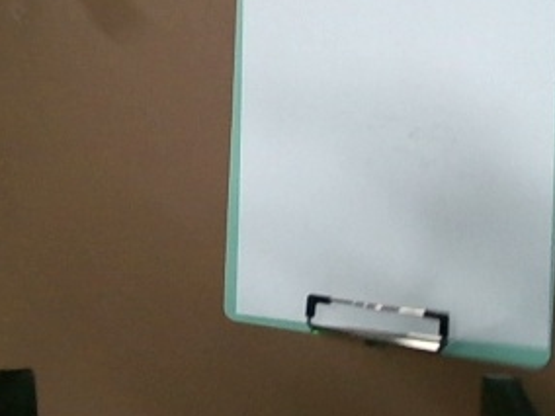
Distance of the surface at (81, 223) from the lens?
The camera is 59.3 centimetres from the surface at (81, 223).

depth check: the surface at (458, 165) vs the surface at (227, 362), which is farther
The surface at (227, 362) is the farther one.

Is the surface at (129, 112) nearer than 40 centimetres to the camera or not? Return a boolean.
false

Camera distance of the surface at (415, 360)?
The depth is 50.3 centimetres.

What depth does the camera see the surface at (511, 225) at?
About 46.5 centimetres from the camera.

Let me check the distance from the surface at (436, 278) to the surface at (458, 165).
About 7.4 centimetres apart.

